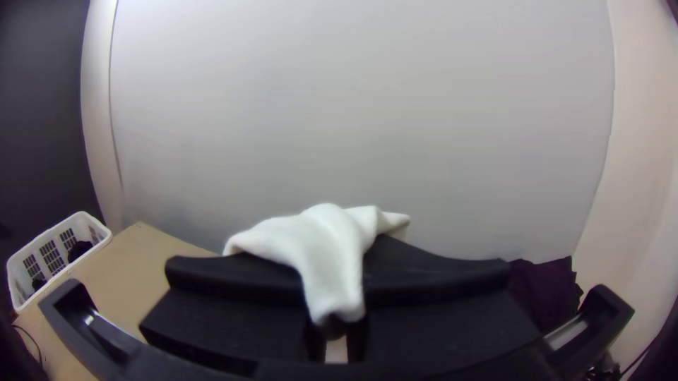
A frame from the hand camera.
checking depth order, the point at (433, 29) or the point at (239, 121) nearer the camera? The point at (433, 29) is the nearer one.
Where along the depth axis is the point at (431, 186), counting from the camera (m)? 0.530 metres or so.
From the camera, how far is the point at (264, 97) (m)? Maybe 0.551 metres.
Compute the depth of the point at (328, 12) in camera coordinates. (Unit: m) The point at (328, 12) sits about 0.466 metres away.
Taking 0.4 metres as the threshold, is the point at (414, 211) beyond it from the camera? Yes or no? yes
